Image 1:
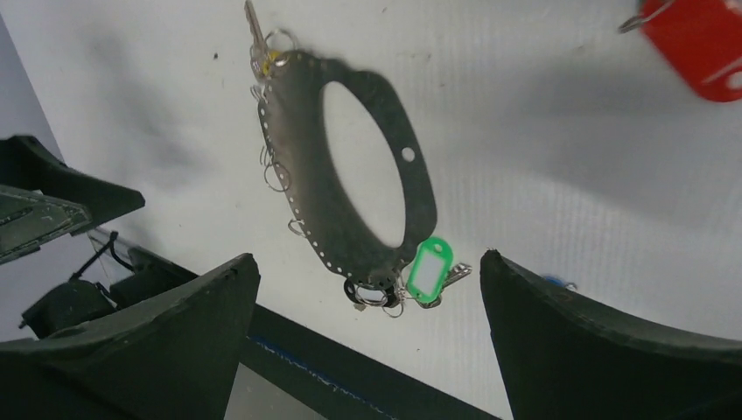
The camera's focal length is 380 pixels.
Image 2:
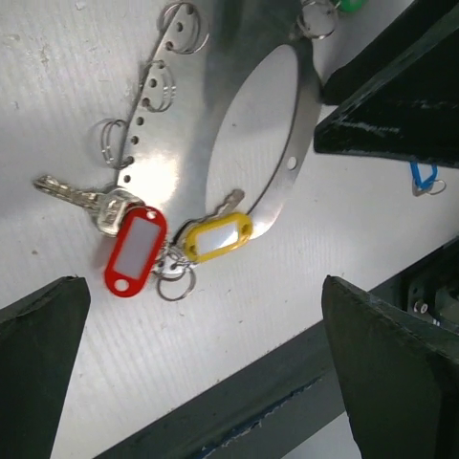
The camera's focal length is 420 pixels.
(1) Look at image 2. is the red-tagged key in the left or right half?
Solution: left
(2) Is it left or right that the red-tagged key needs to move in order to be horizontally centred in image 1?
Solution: left
